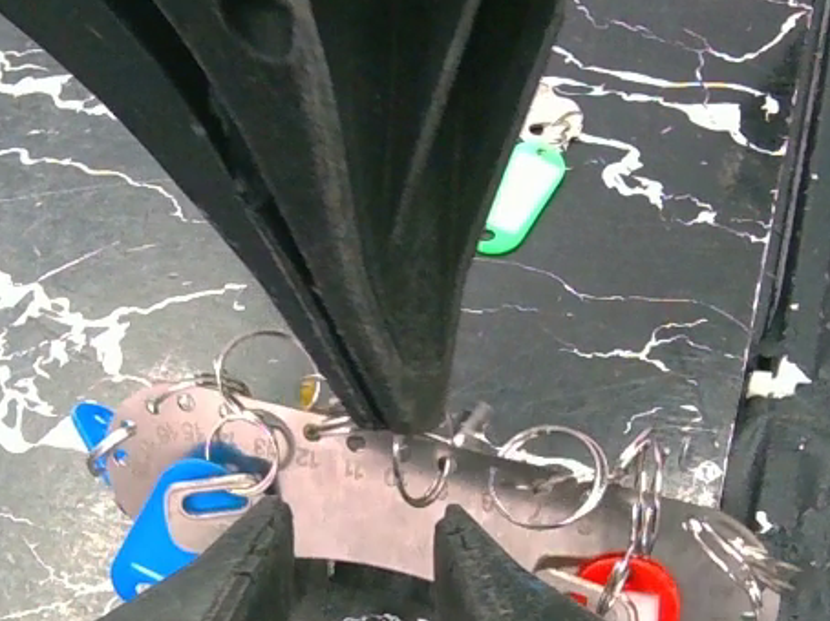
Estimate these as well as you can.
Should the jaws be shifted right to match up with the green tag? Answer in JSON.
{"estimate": true}

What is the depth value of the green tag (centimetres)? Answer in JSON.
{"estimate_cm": 26.7}

